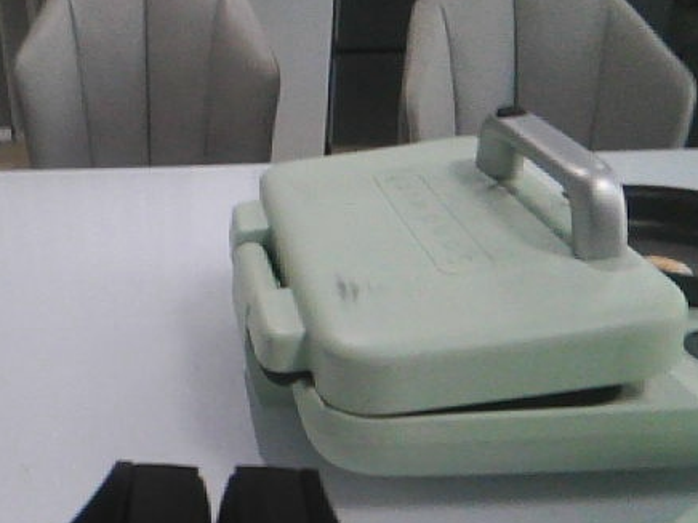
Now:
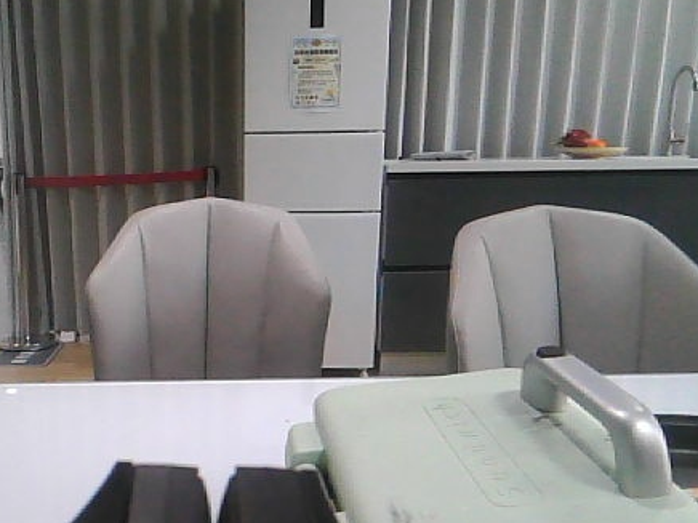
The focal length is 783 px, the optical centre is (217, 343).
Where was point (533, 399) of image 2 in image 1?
[489, 165]
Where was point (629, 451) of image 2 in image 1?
[587, 211]
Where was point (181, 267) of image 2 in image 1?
[117, 46]
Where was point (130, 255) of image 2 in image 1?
[60, 30]
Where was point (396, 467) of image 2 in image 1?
[342, 241]
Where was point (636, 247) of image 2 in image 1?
[599, 16]
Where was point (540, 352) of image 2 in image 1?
[500, 112]
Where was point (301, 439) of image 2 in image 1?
[246, 218]
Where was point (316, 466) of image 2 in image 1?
[259, 245]
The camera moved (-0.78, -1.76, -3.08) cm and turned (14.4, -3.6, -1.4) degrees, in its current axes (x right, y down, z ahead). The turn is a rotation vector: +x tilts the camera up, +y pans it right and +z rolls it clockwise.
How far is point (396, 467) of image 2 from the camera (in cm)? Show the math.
Match in image 1: (342, 241)
Lens distortion: small
Without the rotation = (342, 241) rotated by (-14.4, 3.6, 1.4) degrees = (393, 443)
Disparity in y = 443 - 467 = -24 px
Pixels from centre = 443 - 343 = 100 px
Depth = (focal length * move down - pixels from centre * move ahead) / disparity = (783 * (-1.76) - 100 * (-3.08)) / (-24) = (-1378.08 - (-308)) / (-24) = -1070.08 / (-24) = 44.6 cm
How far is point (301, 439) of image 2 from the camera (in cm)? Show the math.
Match in image 1: (246, 218)
Lens distortion: small
Without the rotation = (246, 218) rotated by (-14.4, 3.6, 1.4) degrees = (296, 417)
Disparity in y = 417 - 439 = -22 px
Pixels from centre = 417 - 343 = 74 px
Depth = (focal length * move down - pixels from centre * move ahead) / disparity = (783 * (-1.76) - 74 * (-3.08)) / (-22) = (-1378.08 - (-227.92)) / (-22) = -1150.16 / (-22) = 52.3 cm
